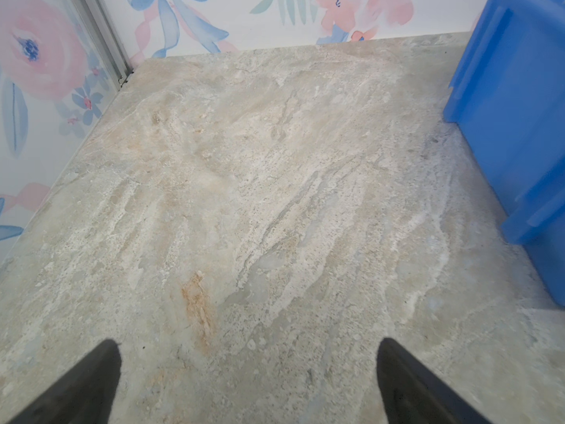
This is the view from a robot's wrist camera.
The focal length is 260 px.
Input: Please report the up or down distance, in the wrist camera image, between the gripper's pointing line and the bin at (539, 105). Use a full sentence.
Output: In tool coordinates, the vertical delta from the gripper's pointing axis to the bin is 6.2 centimetres up.
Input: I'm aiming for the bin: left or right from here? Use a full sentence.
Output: Aligning the TCP with the bin requires a shift to the right.
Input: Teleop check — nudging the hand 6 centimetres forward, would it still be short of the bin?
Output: yes
